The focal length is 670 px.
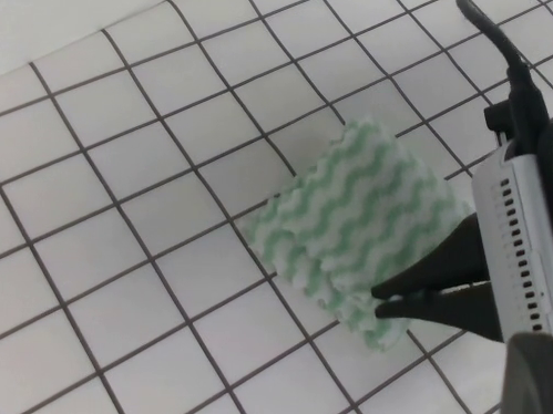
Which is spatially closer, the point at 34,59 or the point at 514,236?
the point at 514,236

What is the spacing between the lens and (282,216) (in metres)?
0.374

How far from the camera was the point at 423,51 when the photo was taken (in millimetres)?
450

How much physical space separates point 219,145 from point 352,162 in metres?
0.079

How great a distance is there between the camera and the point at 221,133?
402 mm

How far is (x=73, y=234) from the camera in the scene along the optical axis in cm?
36.1

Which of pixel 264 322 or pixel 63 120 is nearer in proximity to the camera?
pixel 264 322

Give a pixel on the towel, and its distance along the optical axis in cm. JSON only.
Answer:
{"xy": [350, 224], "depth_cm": 36.7}

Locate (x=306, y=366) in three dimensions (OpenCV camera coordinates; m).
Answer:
(0.015, 0.081, 0.338)

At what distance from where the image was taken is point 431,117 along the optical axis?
0.423m

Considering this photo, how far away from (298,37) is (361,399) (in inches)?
9.41

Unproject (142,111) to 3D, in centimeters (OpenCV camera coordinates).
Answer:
(-8.0, -5.7, 40.4)

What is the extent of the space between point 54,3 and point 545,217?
1.001 ft

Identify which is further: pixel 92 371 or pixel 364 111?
pixel 364 111

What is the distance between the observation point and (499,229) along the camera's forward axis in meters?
0.202

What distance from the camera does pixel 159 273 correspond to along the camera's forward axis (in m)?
0.354

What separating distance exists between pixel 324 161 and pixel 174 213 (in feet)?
0.299

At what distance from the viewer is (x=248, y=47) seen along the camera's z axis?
43.7 centimetres
